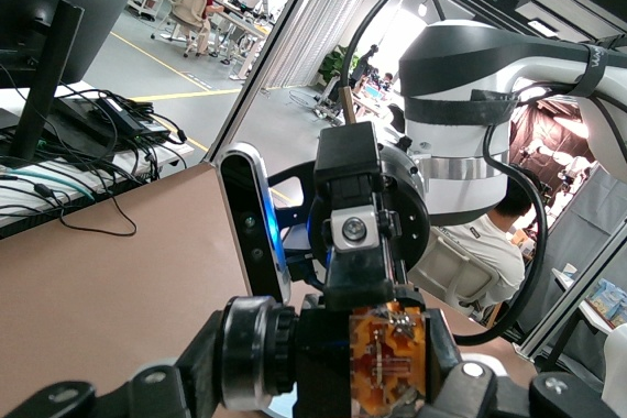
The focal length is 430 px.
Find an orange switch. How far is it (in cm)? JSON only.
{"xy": [387, 361], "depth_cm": 13.1}
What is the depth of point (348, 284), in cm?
13.6
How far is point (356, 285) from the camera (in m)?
0.135
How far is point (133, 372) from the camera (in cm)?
58.5
